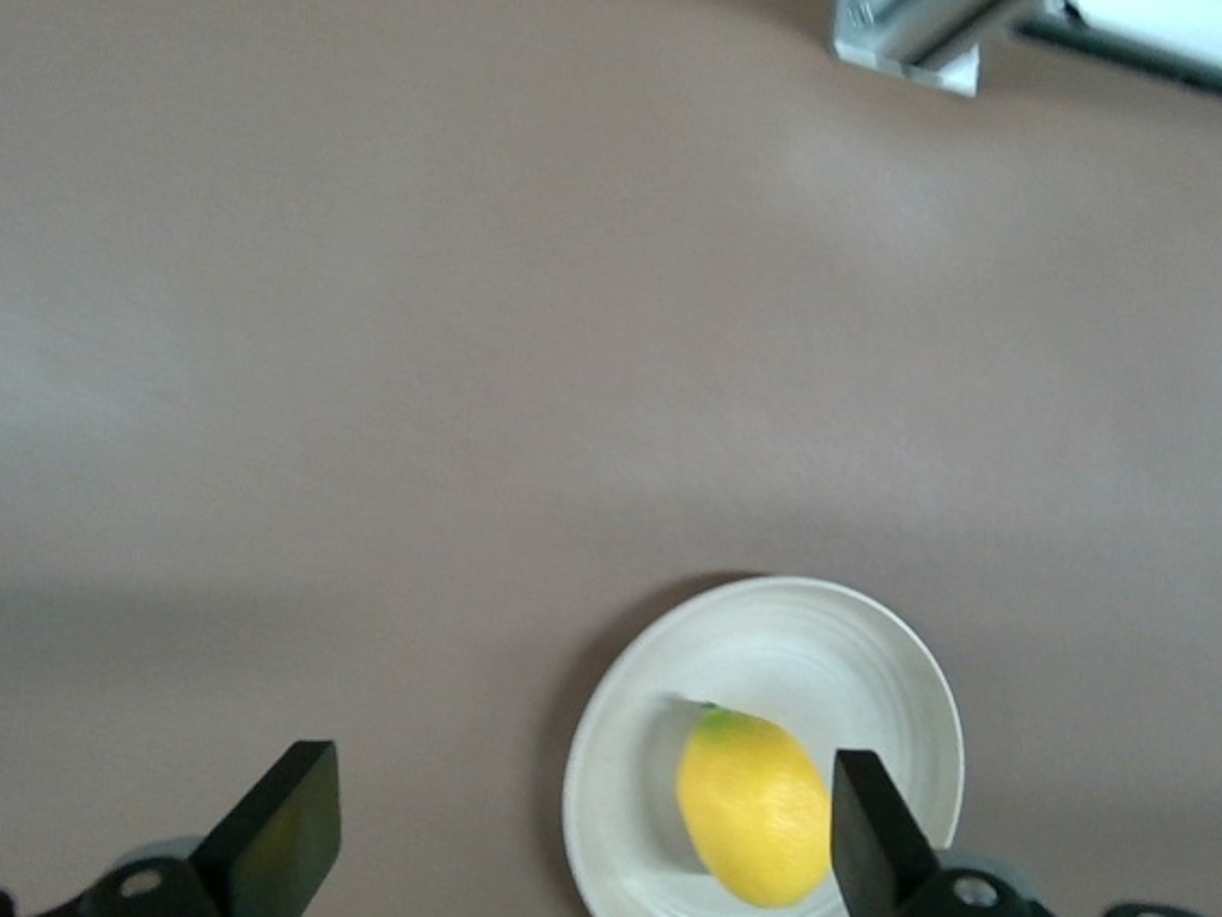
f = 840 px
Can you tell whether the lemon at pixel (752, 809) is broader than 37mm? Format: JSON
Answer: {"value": true}
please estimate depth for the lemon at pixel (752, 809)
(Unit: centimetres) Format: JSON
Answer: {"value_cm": 34}
